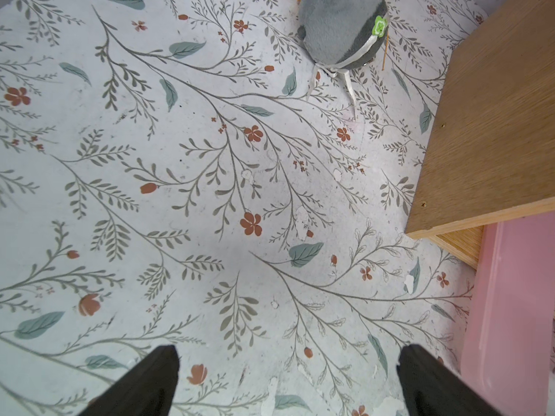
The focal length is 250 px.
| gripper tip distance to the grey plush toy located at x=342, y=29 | 22.3 centimetres |
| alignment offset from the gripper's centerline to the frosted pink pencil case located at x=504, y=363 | right 17.5 centimetres; down 10.6 centimetres |
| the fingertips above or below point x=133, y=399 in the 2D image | above |
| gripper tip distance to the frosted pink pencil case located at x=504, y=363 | 21.6 centimetres |
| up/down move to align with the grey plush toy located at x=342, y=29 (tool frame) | up 12.6 centimetres |
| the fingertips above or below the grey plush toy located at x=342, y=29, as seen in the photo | below |
